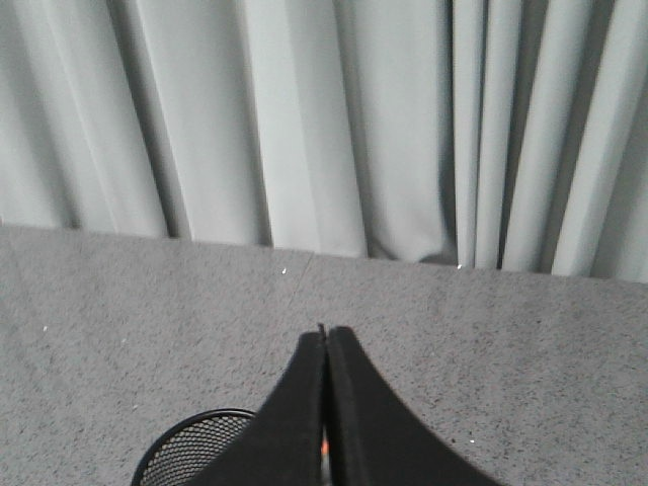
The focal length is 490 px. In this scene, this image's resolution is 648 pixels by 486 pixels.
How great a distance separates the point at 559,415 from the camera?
1.350 feet

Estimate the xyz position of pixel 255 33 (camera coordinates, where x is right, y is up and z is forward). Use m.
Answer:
(-0.078, 0.214, 0.537)

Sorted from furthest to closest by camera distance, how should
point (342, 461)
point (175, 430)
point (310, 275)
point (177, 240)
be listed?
point (177, 240)
point (310, 275)
point (175, 430)
point (342, 461)

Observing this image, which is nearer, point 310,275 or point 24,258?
point 310,275

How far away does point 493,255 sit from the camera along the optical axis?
0.62 m

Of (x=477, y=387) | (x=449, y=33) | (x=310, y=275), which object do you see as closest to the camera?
(x=477, y=387)

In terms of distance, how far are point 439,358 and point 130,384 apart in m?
0.29

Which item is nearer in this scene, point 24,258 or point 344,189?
point 344,189

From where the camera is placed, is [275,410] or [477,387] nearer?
[275,410]

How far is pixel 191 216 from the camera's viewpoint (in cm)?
67.6

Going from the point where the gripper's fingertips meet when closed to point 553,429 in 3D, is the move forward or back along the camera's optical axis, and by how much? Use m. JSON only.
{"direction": "forward", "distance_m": 0.283}

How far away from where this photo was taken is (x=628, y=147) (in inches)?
21.39

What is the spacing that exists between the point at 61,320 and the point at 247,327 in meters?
0.20

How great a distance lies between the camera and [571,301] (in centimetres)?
53.7

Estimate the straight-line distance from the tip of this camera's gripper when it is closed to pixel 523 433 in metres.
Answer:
0.34

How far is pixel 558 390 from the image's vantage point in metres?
0.43

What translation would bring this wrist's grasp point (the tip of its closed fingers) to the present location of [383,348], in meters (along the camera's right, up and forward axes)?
(0.053, -0.082, 0.367)

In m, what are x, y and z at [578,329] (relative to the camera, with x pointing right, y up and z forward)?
(0.251, -0.097, 0.500)

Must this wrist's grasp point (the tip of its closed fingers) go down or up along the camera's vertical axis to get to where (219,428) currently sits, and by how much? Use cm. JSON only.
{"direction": "down", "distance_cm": 9.1}

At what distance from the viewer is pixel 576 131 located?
1.791 feet

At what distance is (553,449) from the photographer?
386mm

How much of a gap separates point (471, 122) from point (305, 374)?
0.50 meters

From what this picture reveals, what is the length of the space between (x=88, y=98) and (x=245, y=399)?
41.1 centimetres

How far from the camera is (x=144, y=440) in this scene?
1.319 feet

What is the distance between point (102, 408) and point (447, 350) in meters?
0.32

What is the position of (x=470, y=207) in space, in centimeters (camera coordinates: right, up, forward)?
(16.8, 3.0, 58.7)

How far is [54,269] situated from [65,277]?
0.03 m
